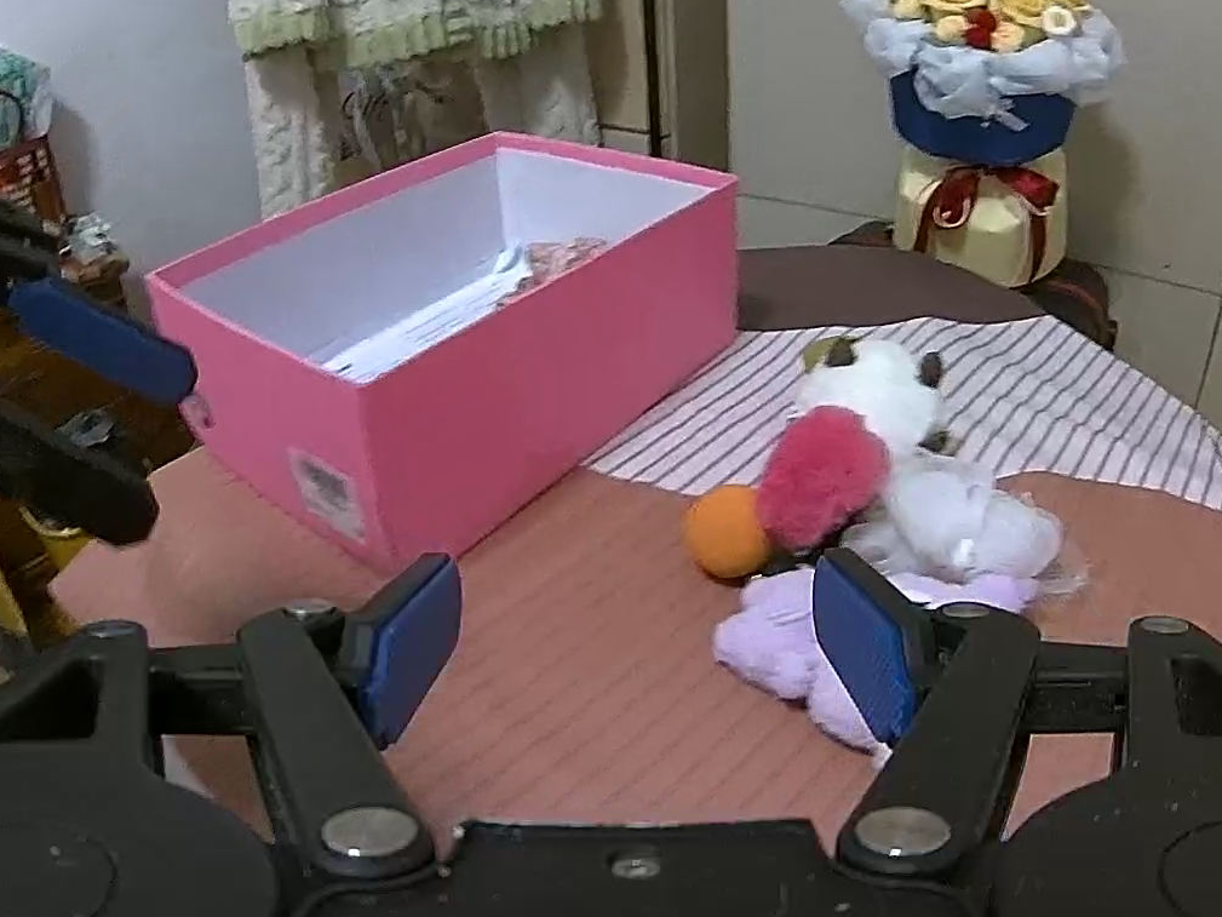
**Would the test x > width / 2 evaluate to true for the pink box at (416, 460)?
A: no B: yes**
A

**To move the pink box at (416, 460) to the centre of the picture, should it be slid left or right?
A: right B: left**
A

